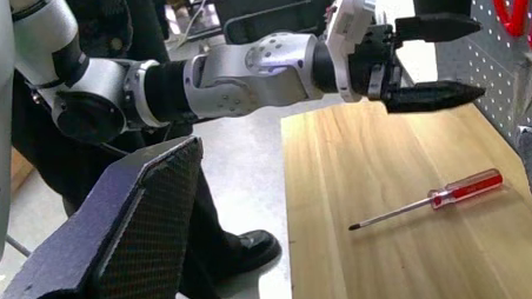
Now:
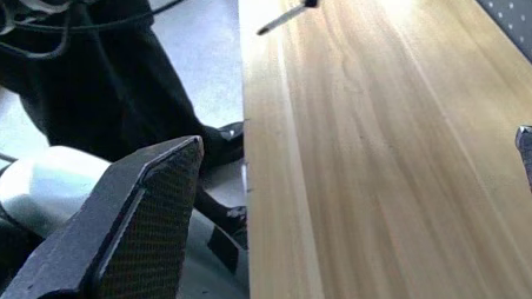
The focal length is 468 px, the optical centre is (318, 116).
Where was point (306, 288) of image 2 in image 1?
out of view
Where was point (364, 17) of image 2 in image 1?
[400, 148]
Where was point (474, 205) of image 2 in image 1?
out of view
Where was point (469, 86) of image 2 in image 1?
[503, 224]
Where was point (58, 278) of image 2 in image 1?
on the gripper
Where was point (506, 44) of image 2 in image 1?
out of view
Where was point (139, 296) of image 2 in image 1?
on the gripper
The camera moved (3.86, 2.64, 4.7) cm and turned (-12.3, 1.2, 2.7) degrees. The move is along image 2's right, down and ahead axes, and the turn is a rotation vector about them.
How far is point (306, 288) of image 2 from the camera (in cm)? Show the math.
In image 1: out of view, so can't triangulate
Estimated depth ≈ 33.1 cm
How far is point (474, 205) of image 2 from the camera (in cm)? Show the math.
In image 1: out of view, so can't triangulate
Estimated depth ≈ 34.9 cm
